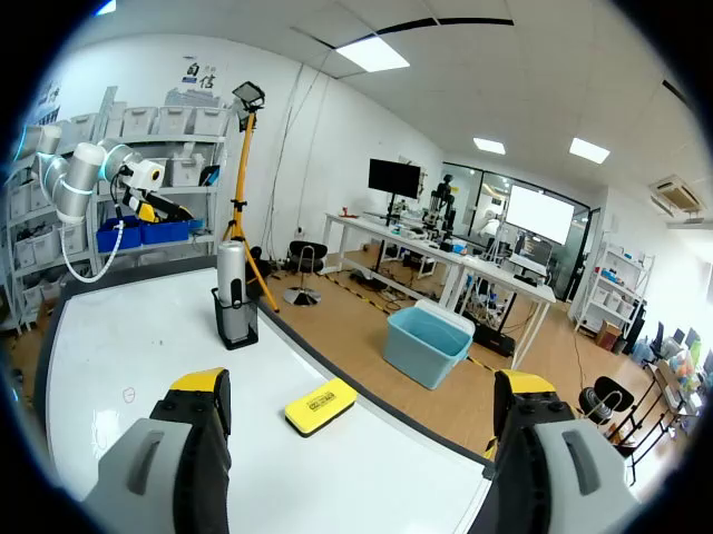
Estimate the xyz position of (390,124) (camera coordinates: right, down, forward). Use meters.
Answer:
(0.501, -2.646, 3.568)

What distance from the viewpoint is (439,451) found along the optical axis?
258mm

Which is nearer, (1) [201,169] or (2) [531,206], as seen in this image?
(1) [201,169]

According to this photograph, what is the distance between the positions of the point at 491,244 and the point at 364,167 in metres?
2.271

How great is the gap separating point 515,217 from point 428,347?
54.42 inches

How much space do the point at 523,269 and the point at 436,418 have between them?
1381 mm

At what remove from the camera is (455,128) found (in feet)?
11.617

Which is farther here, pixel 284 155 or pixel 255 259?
pixel 284 155

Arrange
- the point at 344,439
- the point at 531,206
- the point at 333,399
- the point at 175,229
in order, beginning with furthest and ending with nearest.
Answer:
the point at 531,206
the point at 175,229
the point at 333,399
the point at 344,439

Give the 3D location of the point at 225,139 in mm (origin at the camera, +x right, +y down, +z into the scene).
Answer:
(-1096, -1067, 1429)

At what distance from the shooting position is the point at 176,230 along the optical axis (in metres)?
1.384

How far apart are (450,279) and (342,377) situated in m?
1.591

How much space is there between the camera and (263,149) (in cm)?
220.9

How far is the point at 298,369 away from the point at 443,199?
3.637 m

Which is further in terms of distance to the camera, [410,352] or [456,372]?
[456,372]

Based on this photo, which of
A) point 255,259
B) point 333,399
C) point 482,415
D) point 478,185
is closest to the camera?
point 333,399

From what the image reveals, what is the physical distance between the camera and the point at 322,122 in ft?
8.593

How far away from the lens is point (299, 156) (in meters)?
2.591

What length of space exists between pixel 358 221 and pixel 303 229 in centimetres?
101.1

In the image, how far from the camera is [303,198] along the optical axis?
289.3cm

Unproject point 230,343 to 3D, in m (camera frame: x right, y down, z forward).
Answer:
(-0.246, 0.132, 0.374)

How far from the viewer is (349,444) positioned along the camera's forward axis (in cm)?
25.9

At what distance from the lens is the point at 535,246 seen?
165.0 centimetres
